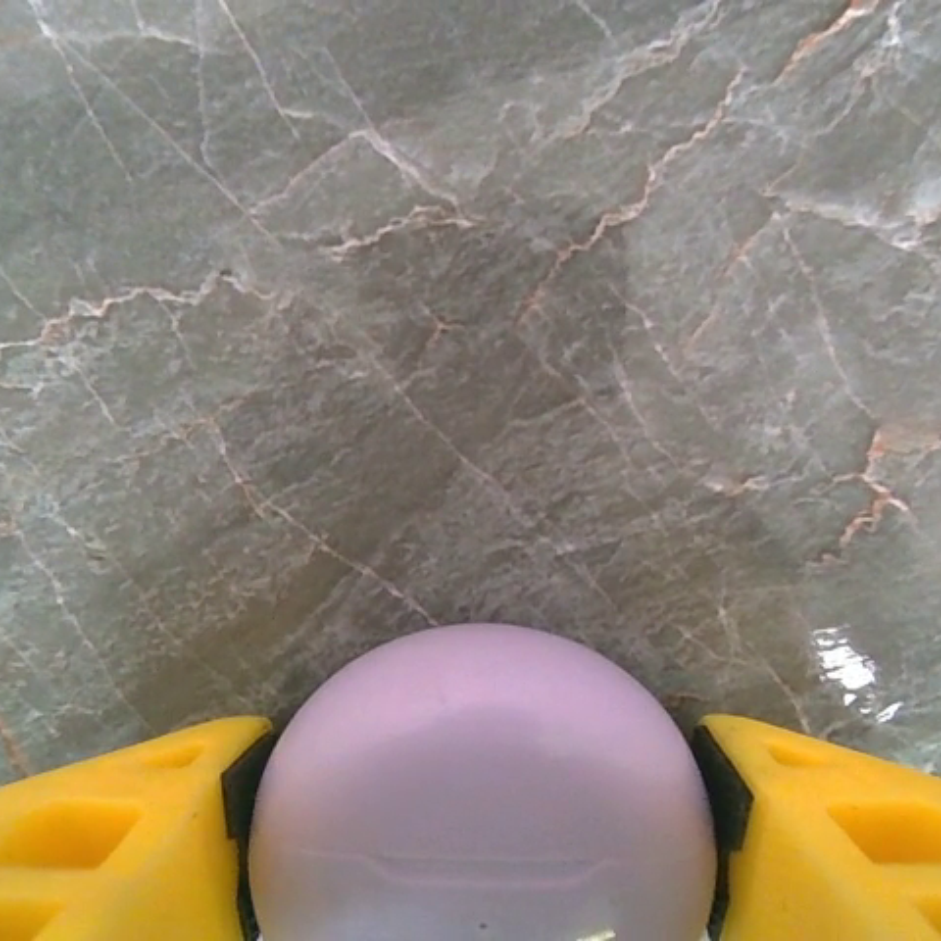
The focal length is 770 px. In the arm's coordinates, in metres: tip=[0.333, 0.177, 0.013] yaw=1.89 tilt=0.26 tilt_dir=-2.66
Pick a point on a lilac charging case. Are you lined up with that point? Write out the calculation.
Lilac charging case: at (479, 745)
Going straight down, the gripper lands at: (485, 752)
Gap right in the image ≈ 0.000 m
Gap up in the image ≈ 0.012 m
Image right, in the arm's axes = (cos(yaw), sin(yaw)) = (cos(1.89), sin(1.89)) = (-0.314, 0.949)
Image up, in the arm's axes = (-sin(yaw), cos(yaw)) = (-0.949, -0.314)
Move = gap right × image right + gap up × image up = 0.000 × (-0.314, 0.949) + 0.012 × (-0.949, -0.314) = (-0.011, -0.004) m
Target = tip + move = (0.333, 0.177) + (-0.011, -0.004) = (0.322, 0.173) m
Length of the move = √((-0.011)² + (-0.004)²) = 0.012 m
Lined up (within 0.02 m)? 0.012 < 0.02, so yes
